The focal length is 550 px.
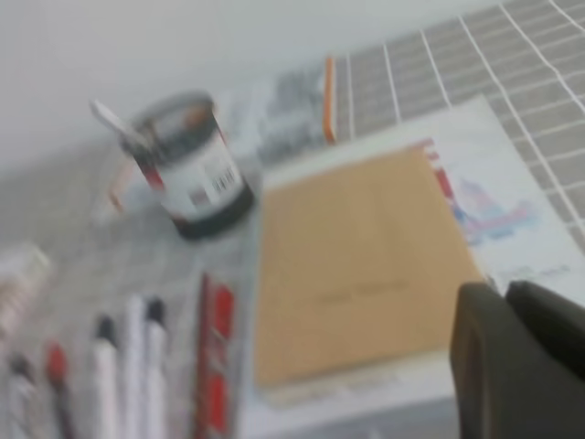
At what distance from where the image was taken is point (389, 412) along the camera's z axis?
0.935 feet

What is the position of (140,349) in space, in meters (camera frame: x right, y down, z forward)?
(-0.103, 0.083, 0.405)

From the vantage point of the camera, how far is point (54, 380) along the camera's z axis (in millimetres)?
422

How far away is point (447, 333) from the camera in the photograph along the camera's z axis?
0.292m

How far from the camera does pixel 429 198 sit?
39.0cm

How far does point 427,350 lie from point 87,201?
50.2cm

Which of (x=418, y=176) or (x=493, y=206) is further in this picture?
(x=418, y=176)

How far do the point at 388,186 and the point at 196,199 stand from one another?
16.7 centimetres

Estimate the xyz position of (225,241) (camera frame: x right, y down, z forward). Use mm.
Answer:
(-50, 6, 486)

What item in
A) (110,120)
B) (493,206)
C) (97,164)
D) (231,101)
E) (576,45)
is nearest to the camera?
(493,206)

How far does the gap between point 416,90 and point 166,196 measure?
0.279 m

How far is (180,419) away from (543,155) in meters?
0.314

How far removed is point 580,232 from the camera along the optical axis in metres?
0.339

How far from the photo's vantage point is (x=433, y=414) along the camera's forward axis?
28.1cm

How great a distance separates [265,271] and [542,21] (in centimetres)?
43.0

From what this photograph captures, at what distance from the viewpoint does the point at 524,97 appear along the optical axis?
0.485 meters

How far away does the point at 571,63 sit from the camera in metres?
0.499

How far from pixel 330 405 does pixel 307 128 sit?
321mm

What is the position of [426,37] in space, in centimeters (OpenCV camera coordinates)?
(17.3, -23.9, 67.5)

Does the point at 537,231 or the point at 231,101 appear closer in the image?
the point at 537,231

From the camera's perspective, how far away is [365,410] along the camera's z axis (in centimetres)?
28.7

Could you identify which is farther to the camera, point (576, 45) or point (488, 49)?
point (488, 49)

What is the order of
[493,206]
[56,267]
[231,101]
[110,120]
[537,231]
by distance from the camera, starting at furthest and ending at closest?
[231,101]
[56,267]
[110,120]
[493,206]
[537,231]
